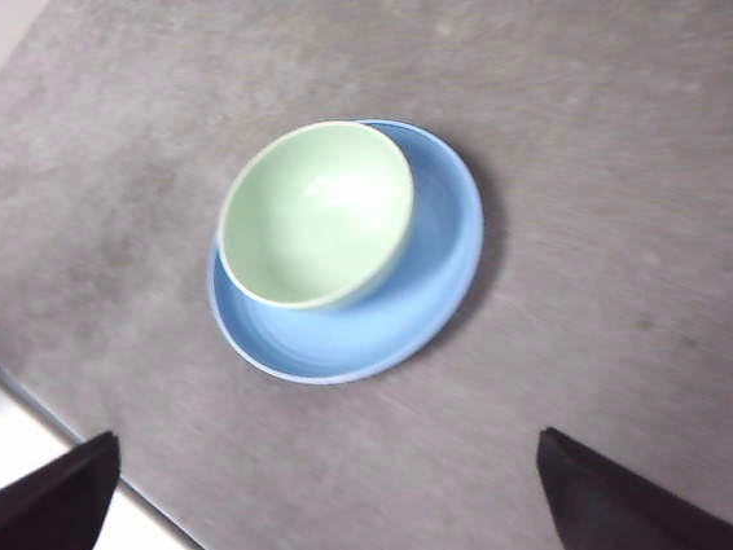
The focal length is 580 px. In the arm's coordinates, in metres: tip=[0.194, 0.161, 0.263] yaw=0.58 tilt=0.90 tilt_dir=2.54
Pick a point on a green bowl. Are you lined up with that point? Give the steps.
Green bowl: pixel (314, 227)
Where the gripper would land if lowered straight down: (514, 536)
Offset right in the picture ≈ -0.112 m
Offset up in the picture ≈ 0.212 m
Picture right, in the arm's axes = (cos(yaw), sin(yaw)) = (cos(0.58), sin(0.58)) = (0.836, 0.548)
Picture up, in the arm's axes = (-sin(yaw), cos(yaw)) = (-0.548, 0.836)
Move = offset right × picture right + offset up × picture up = -0.112 × (0.836, 0.548) + 0.212 × (-0.548, 0.836) = (-0.210, 0.116) m
Goal = tip + move = (0.194, 0.161) + (-0.210, 0.116) = (-0.016, 0.277) m
Distance to move = √((-0.210)² + 0.116²) = 0.240 m
Lined up (within 0.02 m)? 0.240 ≥ 0.02, so no
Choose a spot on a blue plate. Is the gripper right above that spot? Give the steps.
Blue plate: pixel (325, 346)
Where the gripper would land if lowered straight down: (514, 536)
Offset right in the picture ≈ -0.105 m
Offset up in the picture ≈ 0.120 m
Picture right, in the arm's axes = (cos(yaw), sin(yaw)) = (cos(0.58), sin(0.58)) = (0.836, 0.548)
Picture up, in the arm's axes = (-sin(yaw), cos(yaw)) = (-0.548, 0.836)
Move = offset right × picture right + offset up × picture up = -0.105 × (0.836, 0.548) + 0.120 × (-0.548, 0.836) = (-0.154, 0.043) m
Goal = tip + move = (0.194, 0.161) + (-0.154, 0.043) = (0.040, 0.204) m
Distance to move = √((-0.154)² + 0.043²) = 0.160 m
Lined up (within 0.02 m)? 0.160 ≥ 0.02, so no
